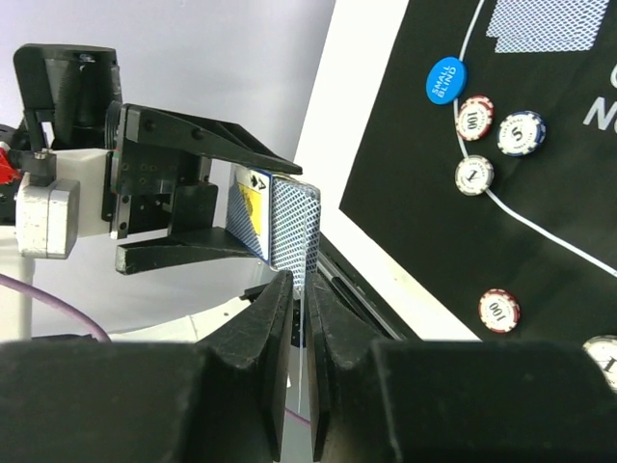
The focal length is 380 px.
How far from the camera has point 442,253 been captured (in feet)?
1.421

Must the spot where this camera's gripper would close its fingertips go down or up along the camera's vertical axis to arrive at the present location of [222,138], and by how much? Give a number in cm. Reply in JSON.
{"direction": "up", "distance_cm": 8.4}

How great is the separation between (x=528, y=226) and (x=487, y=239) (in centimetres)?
4.4

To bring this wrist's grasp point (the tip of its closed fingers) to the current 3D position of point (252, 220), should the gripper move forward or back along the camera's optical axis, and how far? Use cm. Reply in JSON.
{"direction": "forward", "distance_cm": 13.4}

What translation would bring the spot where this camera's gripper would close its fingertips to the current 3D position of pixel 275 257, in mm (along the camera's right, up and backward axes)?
(-18, 0, -111)

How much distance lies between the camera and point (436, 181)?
1.440 ft

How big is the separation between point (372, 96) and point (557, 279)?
327 mm

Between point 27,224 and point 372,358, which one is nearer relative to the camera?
point 372,358

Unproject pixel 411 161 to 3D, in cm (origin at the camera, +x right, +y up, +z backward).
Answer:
(13.0, 8.5, -47.0)

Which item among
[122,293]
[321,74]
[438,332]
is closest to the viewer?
[438,332]

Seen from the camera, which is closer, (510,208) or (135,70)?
(510,208)

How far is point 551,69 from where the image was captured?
0.329 meters

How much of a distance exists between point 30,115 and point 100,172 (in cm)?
9.1

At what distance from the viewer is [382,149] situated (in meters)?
0.513

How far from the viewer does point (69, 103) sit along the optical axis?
285 millimetres

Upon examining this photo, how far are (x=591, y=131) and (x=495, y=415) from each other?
0.362m

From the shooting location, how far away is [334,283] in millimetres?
614

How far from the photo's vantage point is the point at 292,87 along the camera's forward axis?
688 millimetres

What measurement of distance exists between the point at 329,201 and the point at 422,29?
277 mm

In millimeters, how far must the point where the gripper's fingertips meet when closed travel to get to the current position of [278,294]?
37

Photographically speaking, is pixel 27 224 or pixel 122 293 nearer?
pixel 27 224

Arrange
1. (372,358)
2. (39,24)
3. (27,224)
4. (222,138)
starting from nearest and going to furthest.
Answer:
(372,358), (27,224), (222,138), (39,24)

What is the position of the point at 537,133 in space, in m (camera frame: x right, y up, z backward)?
(0.202, 0.084, -0.329)

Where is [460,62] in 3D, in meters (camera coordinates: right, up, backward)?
(0.164, 0.179, -0.402)

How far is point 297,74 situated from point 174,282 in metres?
0.482

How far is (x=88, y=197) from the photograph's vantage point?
0.813 ft

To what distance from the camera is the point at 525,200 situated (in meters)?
0.351
